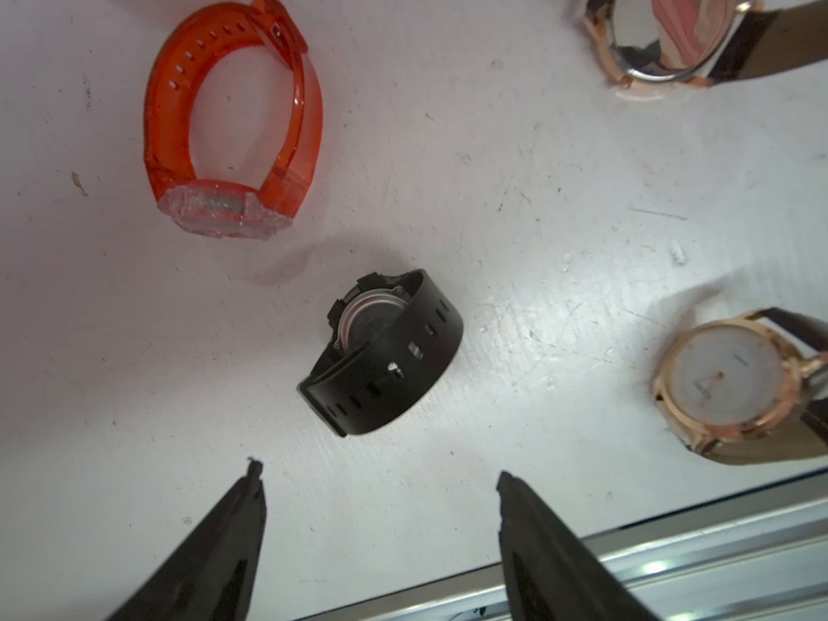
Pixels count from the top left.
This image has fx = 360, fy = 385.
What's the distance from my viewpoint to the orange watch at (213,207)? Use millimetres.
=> ~120 millimetres
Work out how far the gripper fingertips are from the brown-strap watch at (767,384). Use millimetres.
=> ~127 millimetres
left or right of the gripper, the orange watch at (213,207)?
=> left
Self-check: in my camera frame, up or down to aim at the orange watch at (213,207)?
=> up
